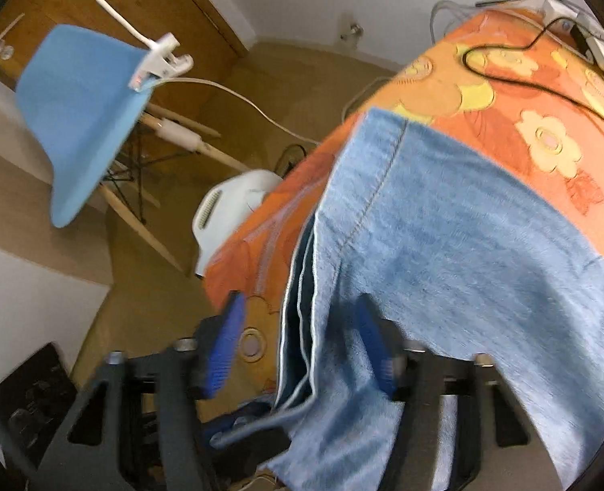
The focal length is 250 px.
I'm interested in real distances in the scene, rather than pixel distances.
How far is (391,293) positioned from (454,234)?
4.7 cm

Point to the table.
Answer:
(497, 101)

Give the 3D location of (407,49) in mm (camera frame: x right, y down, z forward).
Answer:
(279, -503, 458)

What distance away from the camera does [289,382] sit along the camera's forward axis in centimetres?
12.2

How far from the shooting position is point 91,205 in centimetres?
105.2

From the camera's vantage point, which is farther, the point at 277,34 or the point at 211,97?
the point at 211,97

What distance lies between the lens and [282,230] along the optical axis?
0.18 meters

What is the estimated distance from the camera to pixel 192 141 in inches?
18.83

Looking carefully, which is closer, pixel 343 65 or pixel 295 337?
pixel 295 337

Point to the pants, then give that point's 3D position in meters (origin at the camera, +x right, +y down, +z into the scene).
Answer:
(436,238), at (0.071, -0.003, 0.119)

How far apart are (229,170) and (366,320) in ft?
2.45

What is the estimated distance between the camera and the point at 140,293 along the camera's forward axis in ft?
2.63

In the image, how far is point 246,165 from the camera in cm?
71.4

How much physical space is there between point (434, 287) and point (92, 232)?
1.44 metres

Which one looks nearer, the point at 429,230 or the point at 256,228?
the point at 429,230

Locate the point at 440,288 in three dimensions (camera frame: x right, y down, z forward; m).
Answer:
(0.070, 0.022, 0.113)

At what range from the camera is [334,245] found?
0.14 m

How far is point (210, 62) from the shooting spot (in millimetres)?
866

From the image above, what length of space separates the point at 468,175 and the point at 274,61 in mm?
1053
